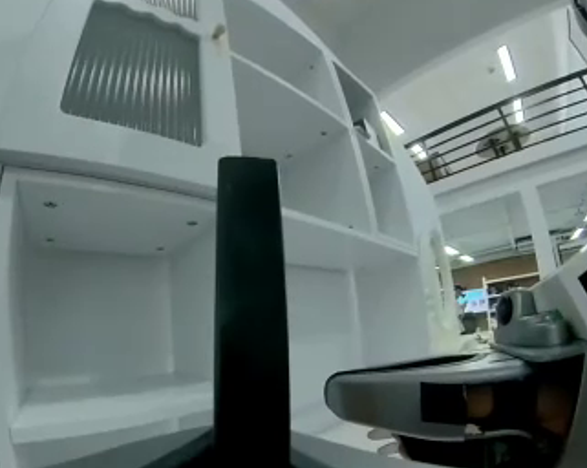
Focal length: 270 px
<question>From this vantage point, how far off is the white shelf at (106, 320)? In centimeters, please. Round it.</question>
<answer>41cm</answer>
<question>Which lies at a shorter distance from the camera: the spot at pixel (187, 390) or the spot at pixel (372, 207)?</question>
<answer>The spot at pixel (187, 390)</answer>
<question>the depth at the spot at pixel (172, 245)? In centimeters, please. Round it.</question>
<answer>45cm</answer>
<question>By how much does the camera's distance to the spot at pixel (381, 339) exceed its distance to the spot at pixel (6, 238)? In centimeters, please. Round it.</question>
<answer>76cm</answer>
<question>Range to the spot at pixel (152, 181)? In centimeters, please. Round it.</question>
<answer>30cm</answer>
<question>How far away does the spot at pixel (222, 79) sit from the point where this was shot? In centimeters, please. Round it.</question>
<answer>43cm</answer>
